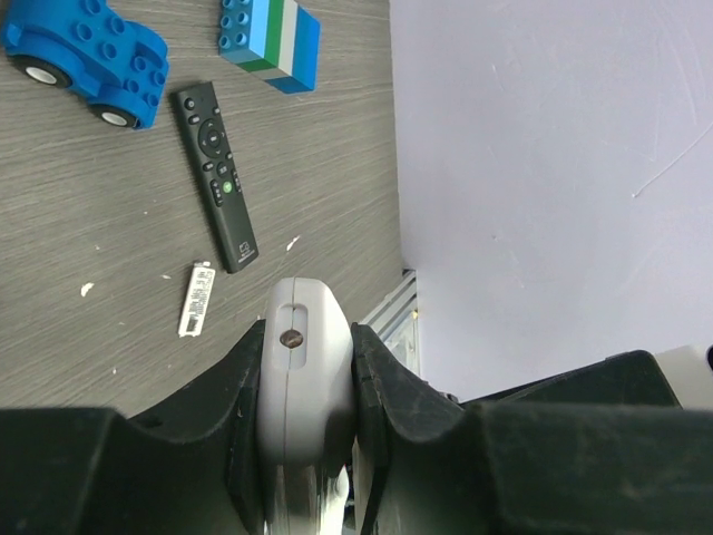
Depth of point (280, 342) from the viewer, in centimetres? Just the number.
10.5

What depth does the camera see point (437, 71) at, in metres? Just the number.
0.677

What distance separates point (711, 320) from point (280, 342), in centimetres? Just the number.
71.8

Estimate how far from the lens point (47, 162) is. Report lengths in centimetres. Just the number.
26.7

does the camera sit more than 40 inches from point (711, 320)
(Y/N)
N

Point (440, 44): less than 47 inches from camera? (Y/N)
Y

